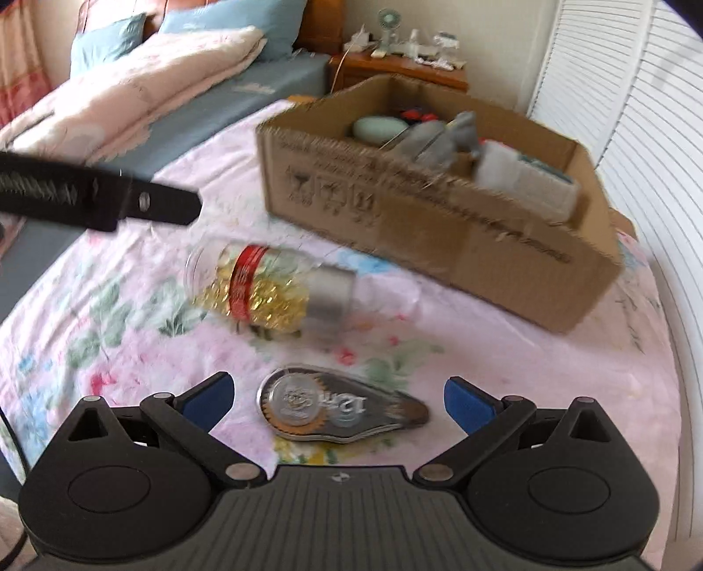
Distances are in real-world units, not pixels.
Straight-line distance, the spot at pixel (x=99, y=139) to the spot at pixel (x=404, y=277): 667 millimeters.
Straight-line distance, the spot at pixel (x=404, y=425) to the spot at pixel (x=469, y=51): 1480 millimeters.
Straight-line distance, the spot at pixel (x=472, y=380) to the spot at pixel (x=95, y=205): 193 millimeters.
The scene depth at the spot at pixel (x=472, y=380) is 176 millimeters.
The spot at pixel (x=471, y=139) sits 243 millimeters from the camera.
Depth-wise, of the spot at pixel (x=95, y=205) and the spot at pixel (x=99, y=139), the nearer is the spot at pixel (x=95, y=205).
Between the spot at pixel (x=404, y=425) and the spot at pixel (x=404, y=277), the one that lies farther from the camera is the spot at pixel (x=404, y=277).
